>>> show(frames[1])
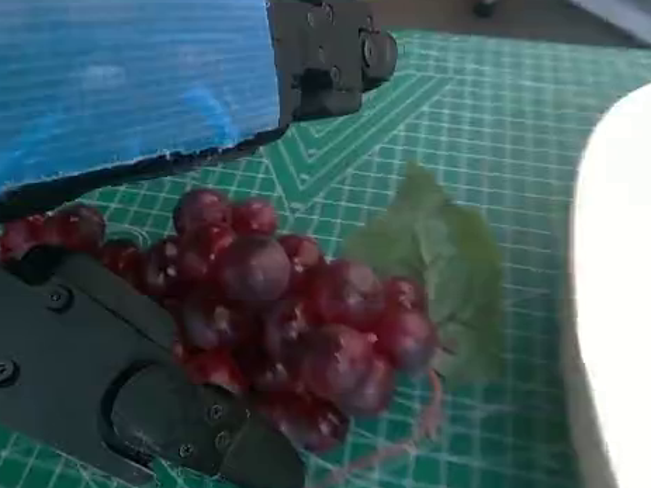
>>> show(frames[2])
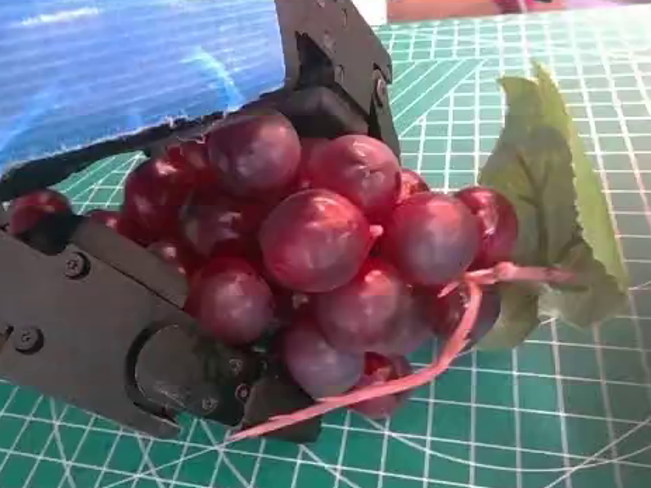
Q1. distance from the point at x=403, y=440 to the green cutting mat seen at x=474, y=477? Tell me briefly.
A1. They're about 1.7 centimetres apart.

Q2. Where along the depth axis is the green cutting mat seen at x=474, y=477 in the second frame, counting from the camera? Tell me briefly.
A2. Its depth is about 11.7 centimetres.

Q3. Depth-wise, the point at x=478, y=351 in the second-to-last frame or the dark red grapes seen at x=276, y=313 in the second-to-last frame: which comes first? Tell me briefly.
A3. It's the dark red grapes seen at x=276, y=313 in the second-to-last frame.

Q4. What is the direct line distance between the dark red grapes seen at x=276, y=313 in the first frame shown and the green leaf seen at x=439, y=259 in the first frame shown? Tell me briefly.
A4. Somewhere around 9.1 centimetres.

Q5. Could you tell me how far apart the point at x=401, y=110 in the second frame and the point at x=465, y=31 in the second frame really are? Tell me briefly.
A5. Somewhere around 6.9 centimetres.

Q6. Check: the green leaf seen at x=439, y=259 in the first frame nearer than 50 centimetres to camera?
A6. yes

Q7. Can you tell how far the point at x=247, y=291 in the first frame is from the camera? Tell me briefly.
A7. Its depth is about 13.9 centimetres.

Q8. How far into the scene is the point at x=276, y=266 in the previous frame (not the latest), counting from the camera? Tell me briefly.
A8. I'd say 14.0 centimetres.

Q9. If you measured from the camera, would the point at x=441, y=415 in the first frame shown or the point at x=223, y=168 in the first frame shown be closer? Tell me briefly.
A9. The closer one is the point at x=441, y=415 in the first frame shown.

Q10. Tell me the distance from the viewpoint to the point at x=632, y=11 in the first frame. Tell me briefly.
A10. Maybe 186.6 centimetres.

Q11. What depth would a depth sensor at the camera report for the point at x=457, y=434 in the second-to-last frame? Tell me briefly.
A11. Roughly 17.6 centimetres from the viewpoint.

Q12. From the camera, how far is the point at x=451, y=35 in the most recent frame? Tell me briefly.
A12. 25.8 centimetres from the camera.

